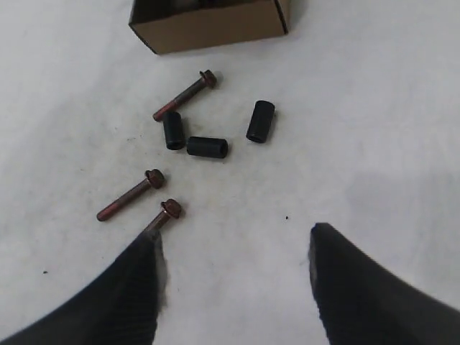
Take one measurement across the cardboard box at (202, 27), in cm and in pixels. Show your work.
True size ≈ 16.1 cm
Edge pixels: (131, 27), (287, 27)
Size in pixels = 287 - 131 = 156 px
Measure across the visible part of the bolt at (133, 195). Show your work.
True size ≈ 7.1 cm
Edge pixels: (107, 219), (161, 172)
Size in pixels = √((161 - 107)² + (219 - 172)²) = 72 px
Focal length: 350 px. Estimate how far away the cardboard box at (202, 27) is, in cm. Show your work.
Depth = focal length · true size / size in pixels = 350 · 16.1 / 156 = 36.1 cm
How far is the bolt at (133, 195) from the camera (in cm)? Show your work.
Depth = focal length · true size / size in pixels = 350 · 7.1 / 72 = 34.5 cm
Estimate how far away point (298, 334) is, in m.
0.25
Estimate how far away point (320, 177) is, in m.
0.28
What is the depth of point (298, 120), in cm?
31.1
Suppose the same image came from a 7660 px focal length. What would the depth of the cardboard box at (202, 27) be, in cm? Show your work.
Depth = focal length · true size / size in pixels = 7660 · 16.1 / 156 = 790.6 cm
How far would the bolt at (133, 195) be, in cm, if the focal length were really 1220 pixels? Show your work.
Depth = focal length · true size / size in pixels = 1220 · 7.1 / 72 = 120.3 cm
